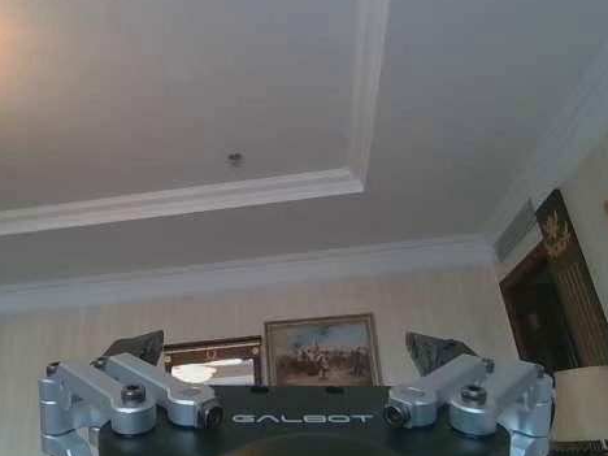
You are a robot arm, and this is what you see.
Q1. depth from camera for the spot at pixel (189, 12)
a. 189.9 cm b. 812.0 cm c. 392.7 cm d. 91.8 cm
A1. a. 189.9 cm

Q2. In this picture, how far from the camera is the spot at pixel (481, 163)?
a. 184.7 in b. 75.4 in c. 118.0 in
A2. c. 118.0 in

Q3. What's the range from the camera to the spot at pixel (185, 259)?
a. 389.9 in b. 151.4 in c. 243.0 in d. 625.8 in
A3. b. 151.4 in

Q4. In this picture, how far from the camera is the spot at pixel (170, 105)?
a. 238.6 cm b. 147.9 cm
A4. a. 238.6 cm

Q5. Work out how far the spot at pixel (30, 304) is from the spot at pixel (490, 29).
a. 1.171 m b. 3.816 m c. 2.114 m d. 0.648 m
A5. b. 3.816 m

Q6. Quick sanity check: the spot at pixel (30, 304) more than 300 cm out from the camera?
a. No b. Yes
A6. b. Yes

